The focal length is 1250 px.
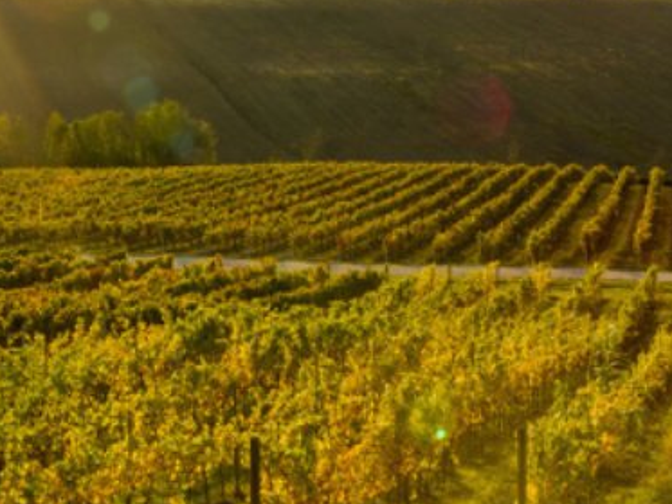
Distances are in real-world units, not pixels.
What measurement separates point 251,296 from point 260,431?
2006 centimetres

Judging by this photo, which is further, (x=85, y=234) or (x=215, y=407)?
(x=85, y=234)

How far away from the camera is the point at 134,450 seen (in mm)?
17176

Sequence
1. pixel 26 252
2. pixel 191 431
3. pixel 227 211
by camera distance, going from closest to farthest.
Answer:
pixel 191 431 → pixel 26 252 → pixel 227 211

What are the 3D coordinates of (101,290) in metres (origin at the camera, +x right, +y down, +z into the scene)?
(-6.78, 1.13, 35.89)

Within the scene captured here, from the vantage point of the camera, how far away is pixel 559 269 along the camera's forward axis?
48.2 meters

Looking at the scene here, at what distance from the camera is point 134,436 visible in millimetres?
17822

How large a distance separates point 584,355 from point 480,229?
2719cm

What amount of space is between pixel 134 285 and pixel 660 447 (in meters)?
19.0

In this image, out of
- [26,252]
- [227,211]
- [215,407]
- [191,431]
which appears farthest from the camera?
[227,211]

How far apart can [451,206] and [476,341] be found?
113ft

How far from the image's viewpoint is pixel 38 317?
31.3 meters

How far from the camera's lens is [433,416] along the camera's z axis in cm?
1993

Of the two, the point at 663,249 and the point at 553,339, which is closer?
the point at 553,339

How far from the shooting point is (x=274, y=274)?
42.2m

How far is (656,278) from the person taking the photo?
142ft

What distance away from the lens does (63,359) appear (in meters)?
21.8

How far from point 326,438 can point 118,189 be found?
47227mm

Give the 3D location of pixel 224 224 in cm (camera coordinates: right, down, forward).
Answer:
(-479, -119, 5322)

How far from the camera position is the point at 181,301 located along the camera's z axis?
1334 inches

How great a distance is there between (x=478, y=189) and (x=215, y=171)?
1586 centimetres

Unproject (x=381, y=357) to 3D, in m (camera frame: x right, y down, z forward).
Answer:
(0.87, 2.06, 24.73)

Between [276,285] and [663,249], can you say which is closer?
[276,285]
